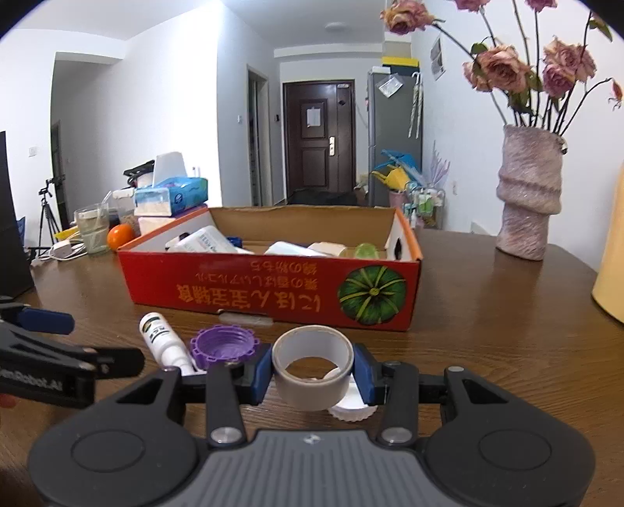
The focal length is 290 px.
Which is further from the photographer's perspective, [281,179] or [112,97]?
[281,179]

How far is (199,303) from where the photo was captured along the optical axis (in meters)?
0.290

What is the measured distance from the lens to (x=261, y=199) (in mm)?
3897

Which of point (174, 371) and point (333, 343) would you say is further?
point (333, 343)

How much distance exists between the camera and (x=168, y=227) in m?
0.378

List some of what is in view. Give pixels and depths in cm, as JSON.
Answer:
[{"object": "white spray bottle", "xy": [162, 339], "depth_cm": 20.7}, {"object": "grey tape roll", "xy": [312, 371], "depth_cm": 21.7}, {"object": "purple lid", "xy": [224, 345], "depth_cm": 23.2}, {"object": "white ridged cap", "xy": [353, 408], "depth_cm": 16.4}, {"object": "red cardboard box", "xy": [269, 289], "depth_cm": 26.4}]

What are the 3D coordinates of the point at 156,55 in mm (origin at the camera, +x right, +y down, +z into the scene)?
(-1715, -2480, 2096)

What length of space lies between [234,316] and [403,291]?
0.168 meters

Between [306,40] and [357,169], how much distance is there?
229.2cm

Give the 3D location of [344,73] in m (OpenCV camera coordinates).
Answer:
(0.497, -3.273, 3.696)

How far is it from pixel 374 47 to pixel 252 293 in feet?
15.572

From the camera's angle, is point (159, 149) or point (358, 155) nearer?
point (159, 149)

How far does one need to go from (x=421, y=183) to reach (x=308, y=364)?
2.238m

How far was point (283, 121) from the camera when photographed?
4255mm

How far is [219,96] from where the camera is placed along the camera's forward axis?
2.356 m

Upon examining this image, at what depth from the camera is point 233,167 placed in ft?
9.653

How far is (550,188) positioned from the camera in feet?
1.152

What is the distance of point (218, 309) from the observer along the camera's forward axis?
0.944 feet
